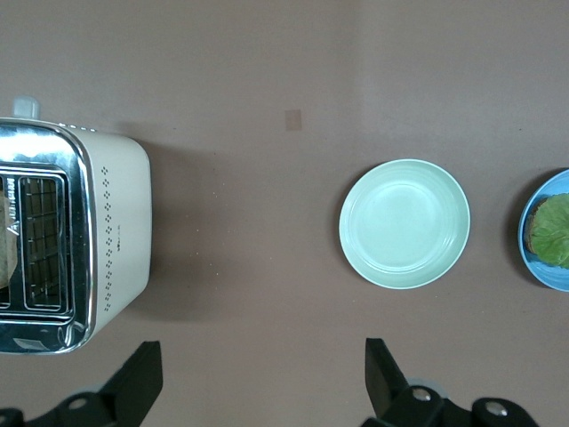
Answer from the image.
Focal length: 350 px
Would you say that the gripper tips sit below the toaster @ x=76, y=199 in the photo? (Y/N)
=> Y.
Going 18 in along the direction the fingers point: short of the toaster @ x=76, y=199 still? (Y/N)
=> N
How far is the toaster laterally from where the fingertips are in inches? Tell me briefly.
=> Roughly 8.0 in to the left for the toaster.
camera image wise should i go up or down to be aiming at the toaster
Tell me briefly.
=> Up in the wrist-cam view.
